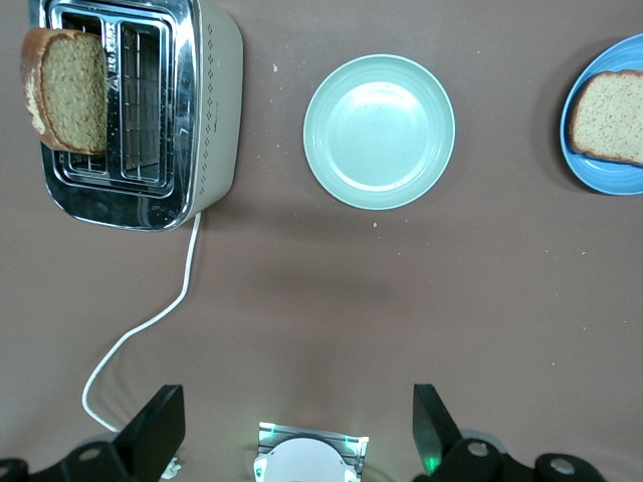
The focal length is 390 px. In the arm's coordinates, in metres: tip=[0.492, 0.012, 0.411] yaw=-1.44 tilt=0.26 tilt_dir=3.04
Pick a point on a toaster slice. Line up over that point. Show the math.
Toaster slice: pixel (69, 89)
Going straight down, the gripper lands at: (333, 194)
Error right in the picture ≈ -0.222 m
Error up in the picture ≈ 0.135 m
Picture right, in the arm's axes = (cos(yaw), sin(yaw)) = (cos(-1.44), sin(-1.44)) = (0.130, -0.991)
Picture up, in the arm's axes = (-sin(yaw), cos(yaw)) = (0.991, 0.130)
Move = error right * picture right + error up * picture up = -0.222 * (0.130, -0.991) + 0.135 * (0.991, 0.130) = (0.105, 0.238) m
Target = tip + move = (0.492, 0.012) + (0.105, 0.238) = (0.597, 0.250) m
Length of the move = sqrt(0.105^2 + 0.238^2) = 0.260 m
Lined up already (within 0.02 m)? 0.260 >= 0.02, so no
